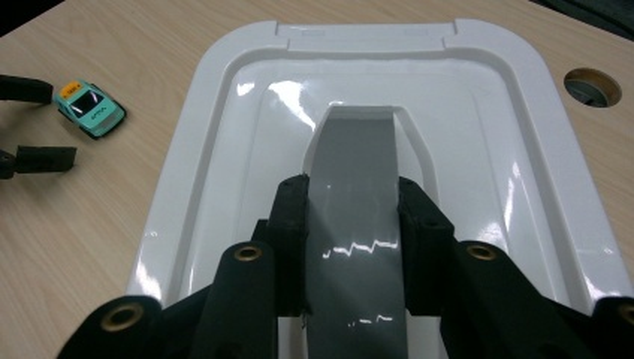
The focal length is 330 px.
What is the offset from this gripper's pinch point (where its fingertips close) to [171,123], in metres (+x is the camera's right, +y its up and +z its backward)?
(-0.150, 0.061, -0.202)

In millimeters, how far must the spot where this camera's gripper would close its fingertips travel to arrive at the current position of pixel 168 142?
245

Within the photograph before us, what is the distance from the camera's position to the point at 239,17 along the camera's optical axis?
38.0 cm

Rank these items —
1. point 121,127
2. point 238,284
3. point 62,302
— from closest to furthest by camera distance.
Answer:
point 238,284 < point 62,302 < point 121,127

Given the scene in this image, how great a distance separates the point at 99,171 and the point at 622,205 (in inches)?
17.47

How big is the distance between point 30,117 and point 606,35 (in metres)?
0.603

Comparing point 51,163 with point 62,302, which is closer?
point 62,302

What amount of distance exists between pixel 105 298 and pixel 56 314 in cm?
3.6

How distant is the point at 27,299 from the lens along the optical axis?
246 millimetres

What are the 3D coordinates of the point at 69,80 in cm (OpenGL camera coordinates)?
(-26.7, 10.7, -34.8)

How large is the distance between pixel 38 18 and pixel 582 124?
613 millimetres

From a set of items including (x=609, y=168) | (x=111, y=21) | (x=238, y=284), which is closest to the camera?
(x=238, y=284)

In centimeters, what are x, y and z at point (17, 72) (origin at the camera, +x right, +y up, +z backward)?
(-33.2, 11.8, -35.9)

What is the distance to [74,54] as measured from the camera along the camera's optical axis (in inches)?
14.42

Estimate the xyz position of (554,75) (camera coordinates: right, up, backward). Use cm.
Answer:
(23.6, 10.3, -32.0)

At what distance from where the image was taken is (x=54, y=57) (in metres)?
0.366

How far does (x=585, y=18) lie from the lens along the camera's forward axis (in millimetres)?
1252

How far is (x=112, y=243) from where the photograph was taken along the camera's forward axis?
0.863ft

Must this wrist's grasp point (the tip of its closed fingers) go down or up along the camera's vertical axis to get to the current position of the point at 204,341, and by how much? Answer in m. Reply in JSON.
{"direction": "down", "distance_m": 0.017}

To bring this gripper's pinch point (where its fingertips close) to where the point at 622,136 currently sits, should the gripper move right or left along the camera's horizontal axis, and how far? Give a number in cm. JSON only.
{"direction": "right", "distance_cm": 26.2}

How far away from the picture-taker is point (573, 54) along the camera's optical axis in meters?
0.332

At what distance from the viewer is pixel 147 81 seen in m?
0.341

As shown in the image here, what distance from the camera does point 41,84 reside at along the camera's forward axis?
32.1 centimetres

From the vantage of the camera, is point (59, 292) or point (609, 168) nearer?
point (59, 292)

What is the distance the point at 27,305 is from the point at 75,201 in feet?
0.281

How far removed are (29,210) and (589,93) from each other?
0.531 m
